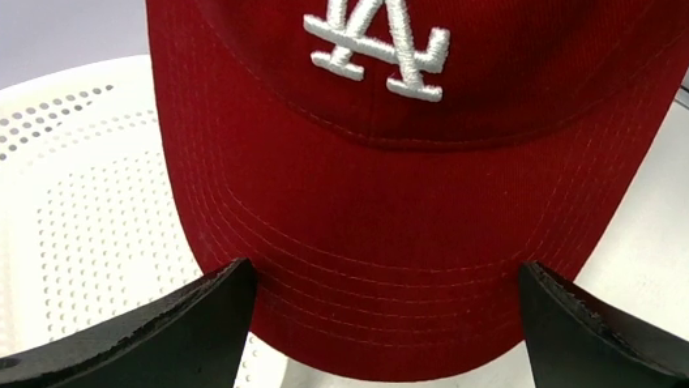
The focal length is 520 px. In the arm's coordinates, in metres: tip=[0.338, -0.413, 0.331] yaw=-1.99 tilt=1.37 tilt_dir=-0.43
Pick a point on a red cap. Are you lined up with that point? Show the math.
Red cap: pixel (415, 86)
Spot straight below the gripper: (388, 270)
Gap right in the picture ~ 0.006 m
Gap up in the picture ~ 0.019 m
Picture right, in the arm's axes = (cos(yaw), sin(yaw)) = (cos(-1.99), sin(-1.99)) = (-0.407, -0.913)
Picture up, in the arm's axes = (-sin(yaw), cos(yaw)) = (0.913, -0.407)
Move = gap right * picture right + gap up * picture up = 0.006 * (-0.407, -0.913) + 0.019 * (0.913, -0.407) = (0.015, -0.013) m
Goal = tip + move = (0.338, -0.413) + (0.015, -0.013) = (0.353, -0.426) m
Distance to move = sqrt(0.015**2 + (-0.013)**2) = 0.01985 m
Lined up (within 0.02 m)? 0.01985 < 0.02, so yes
